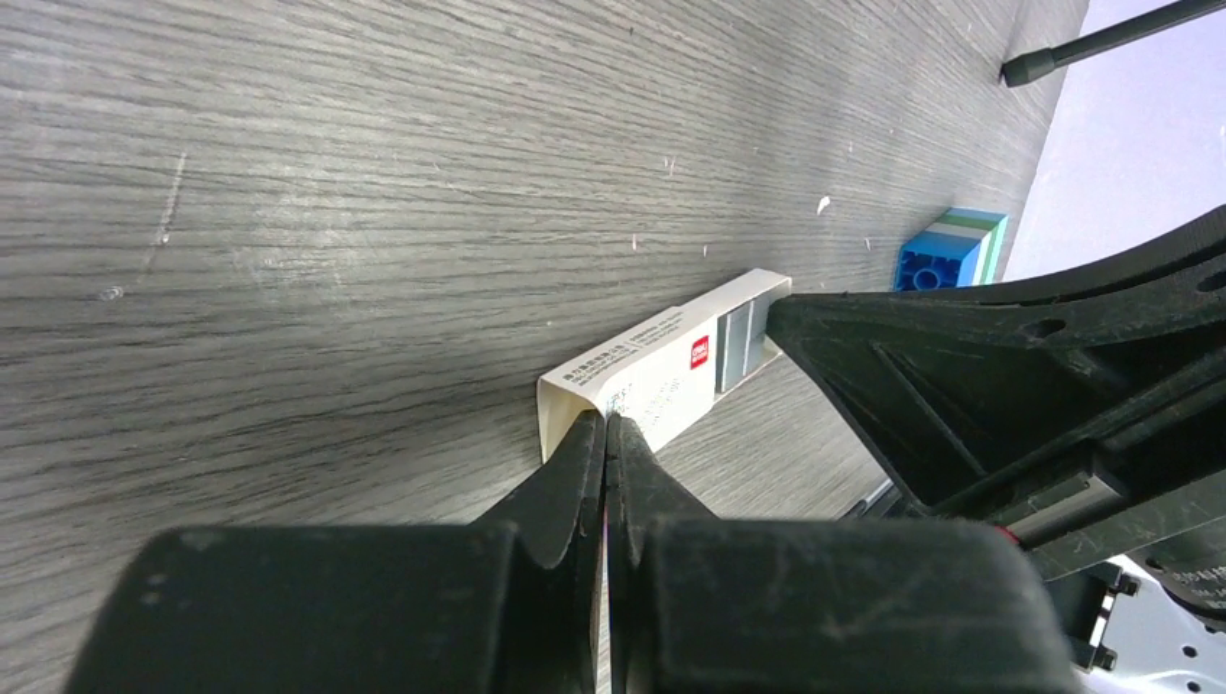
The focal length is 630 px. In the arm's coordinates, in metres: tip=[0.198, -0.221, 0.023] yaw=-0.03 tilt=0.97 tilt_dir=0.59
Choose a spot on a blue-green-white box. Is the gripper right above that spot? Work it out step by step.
Blue-green-white box: at (947, 253)
Going straight down, the gripper lands at: (562, 410)
Error right in the image ≈ 0.264 m
Error up in the image ≈ 0.001 m
Image right, in the arm's axes = (cos(yaw), sin(yaw)) = (cos(-0.03), sin(-0.03)) = (1.000, -0.030)
Image up, in the arm's axes = (-sin(yaw), cos(yaw)) = (0.030, 1.000)
Move = error right × image right + error up × image up = 0.264 × (1.000, -0.030) + 0.001 × (0.030, 1.000) = (0.264, -0.007) m
Goal = tip + move = (0.198, -0.221) + (0.264, -0.007) = (0.462, -0.228) m
Distance to move = √(0.264² + (-0.007)²) = 0.264 m
Lined up (within 0.02 m)? 0.264 ≥ 0.02, so no
